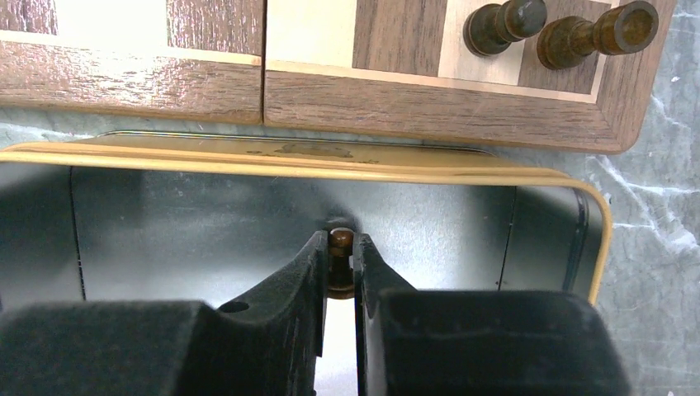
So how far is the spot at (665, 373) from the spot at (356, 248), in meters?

Straight-line distance, the spot at (665, 373) to the spot at (356, 248): 0.22 m.

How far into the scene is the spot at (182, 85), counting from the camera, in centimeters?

The estimated depth of the spot at (182, 85) from the camera is 11 cm.

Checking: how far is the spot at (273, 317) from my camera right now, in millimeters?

The spot at (273, 317) lies at roughly 62 mm from the camera.

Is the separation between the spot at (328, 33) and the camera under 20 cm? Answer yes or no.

Yes.

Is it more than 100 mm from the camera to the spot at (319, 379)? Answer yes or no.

Yes.

